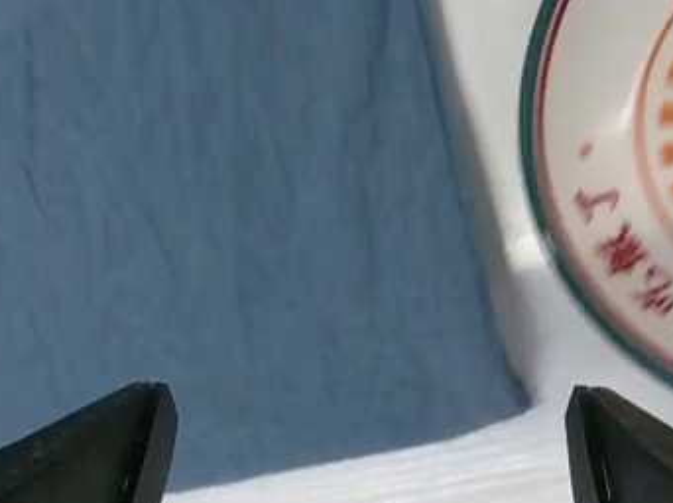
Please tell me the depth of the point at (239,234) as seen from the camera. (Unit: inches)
approximately 12.4 inches
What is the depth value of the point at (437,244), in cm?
approximately 27.7 centimetres
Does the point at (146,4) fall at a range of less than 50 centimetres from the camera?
yes
